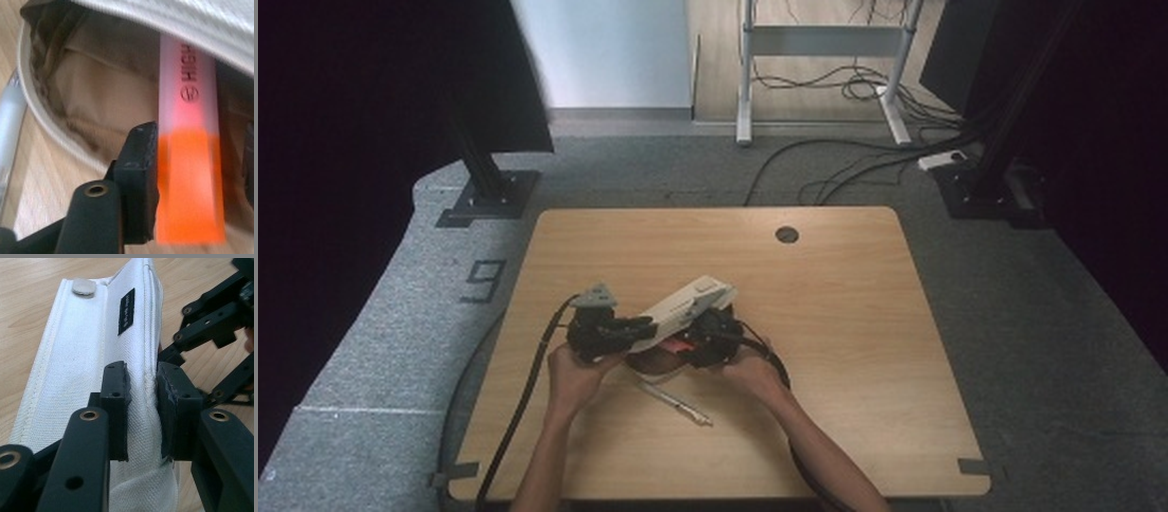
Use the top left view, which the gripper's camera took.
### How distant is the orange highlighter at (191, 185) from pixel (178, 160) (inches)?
about 0.3 inches

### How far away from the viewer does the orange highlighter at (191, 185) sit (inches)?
about 3.2 inches

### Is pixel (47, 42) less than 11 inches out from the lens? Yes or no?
yes

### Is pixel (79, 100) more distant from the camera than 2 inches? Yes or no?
yes

